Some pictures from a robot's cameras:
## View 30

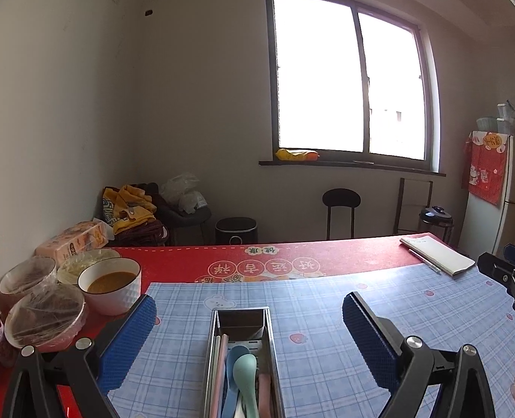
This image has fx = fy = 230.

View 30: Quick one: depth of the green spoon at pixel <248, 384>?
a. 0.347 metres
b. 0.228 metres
b
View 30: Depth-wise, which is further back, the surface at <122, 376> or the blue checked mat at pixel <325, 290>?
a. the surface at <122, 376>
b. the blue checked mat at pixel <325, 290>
b
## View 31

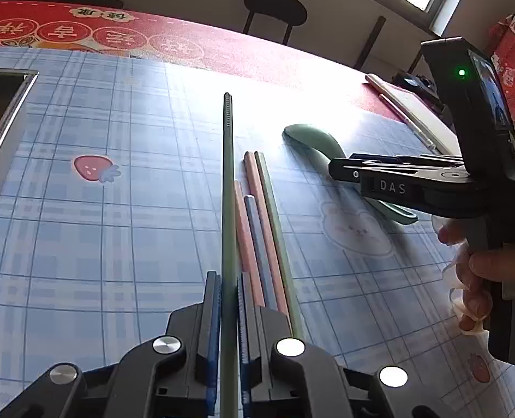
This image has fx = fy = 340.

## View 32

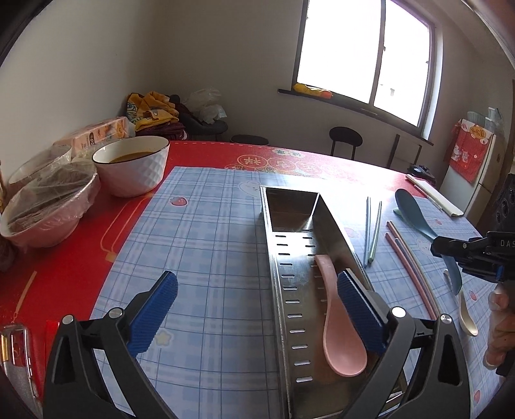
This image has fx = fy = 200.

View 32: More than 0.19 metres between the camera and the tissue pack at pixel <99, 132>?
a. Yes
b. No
a
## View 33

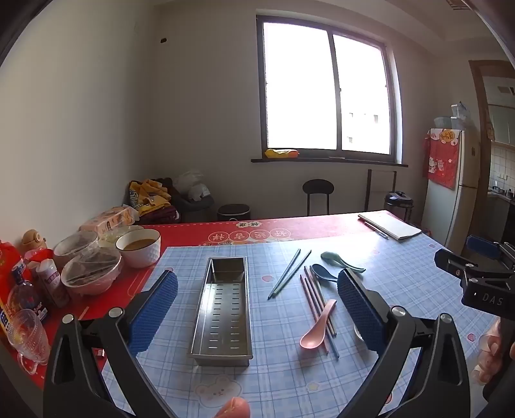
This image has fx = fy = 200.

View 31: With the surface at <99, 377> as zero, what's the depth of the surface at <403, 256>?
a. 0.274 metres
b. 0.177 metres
b
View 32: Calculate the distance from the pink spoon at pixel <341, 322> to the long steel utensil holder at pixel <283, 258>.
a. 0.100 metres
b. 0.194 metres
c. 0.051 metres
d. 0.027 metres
a
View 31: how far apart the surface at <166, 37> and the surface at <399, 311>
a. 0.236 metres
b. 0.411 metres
b
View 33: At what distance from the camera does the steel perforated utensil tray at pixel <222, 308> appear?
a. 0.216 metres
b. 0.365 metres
b
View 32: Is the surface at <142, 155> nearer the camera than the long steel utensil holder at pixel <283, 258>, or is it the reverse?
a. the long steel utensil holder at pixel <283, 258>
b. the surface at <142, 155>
a
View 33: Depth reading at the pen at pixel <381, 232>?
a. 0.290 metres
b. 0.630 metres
b
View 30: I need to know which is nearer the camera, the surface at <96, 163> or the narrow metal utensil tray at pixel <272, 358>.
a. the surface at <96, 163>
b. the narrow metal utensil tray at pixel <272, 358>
b
